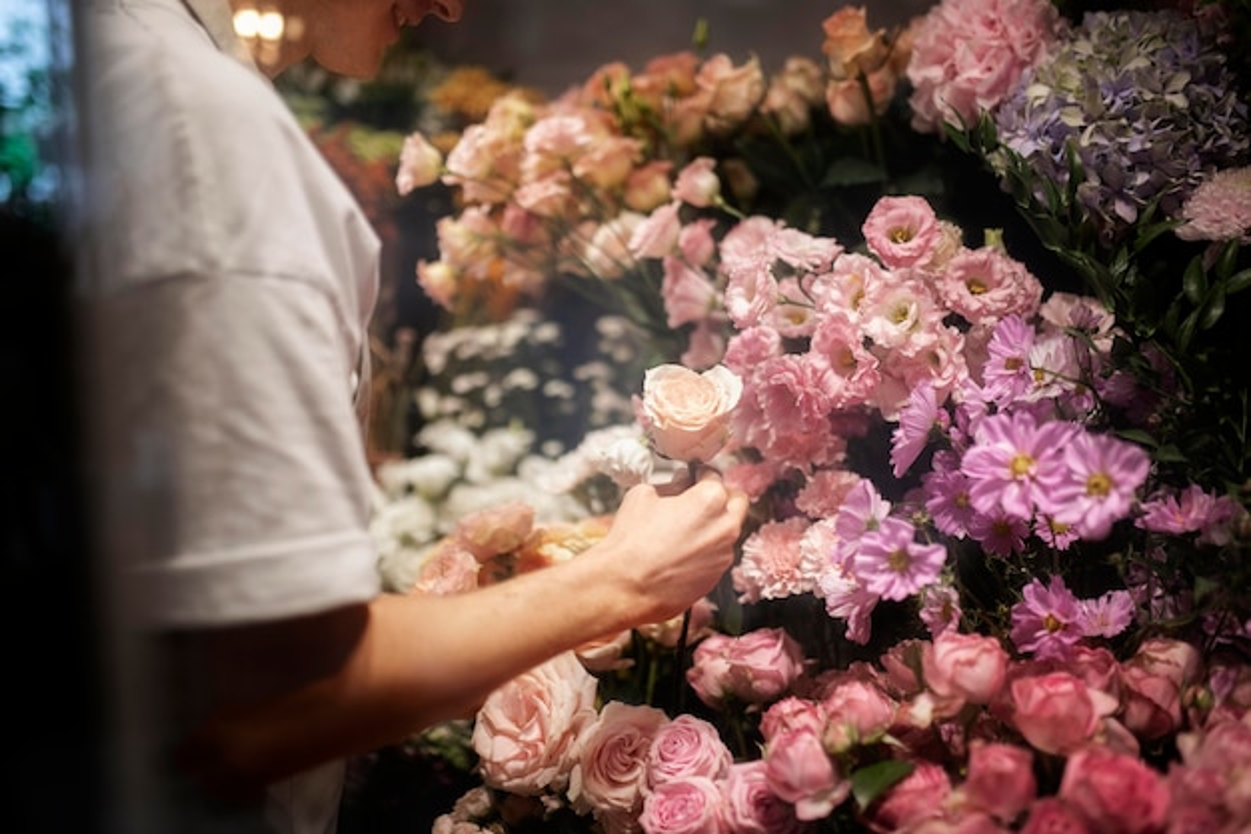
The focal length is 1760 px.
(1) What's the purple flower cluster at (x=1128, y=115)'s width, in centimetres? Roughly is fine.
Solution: Around 16 cm, I'd say.
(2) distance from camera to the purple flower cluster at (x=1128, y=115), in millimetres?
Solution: About 1164 mm.
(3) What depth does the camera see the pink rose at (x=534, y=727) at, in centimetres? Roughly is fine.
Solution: It's roughly 113 cm from the lens.
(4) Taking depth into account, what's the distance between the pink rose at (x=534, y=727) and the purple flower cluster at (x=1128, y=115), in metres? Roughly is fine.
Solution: Approximately 0.56 m.
